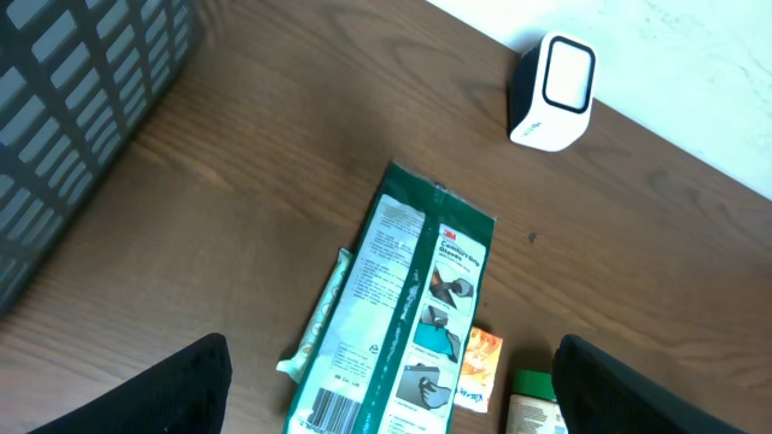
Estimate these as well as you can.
the packet near 484,349 max extent (mm):
73
estimated 3D distance, the packet near 484,349 to the green lid near 532,385 (mm):
56
viewer distance to the packet near 484,349 (mm):
391
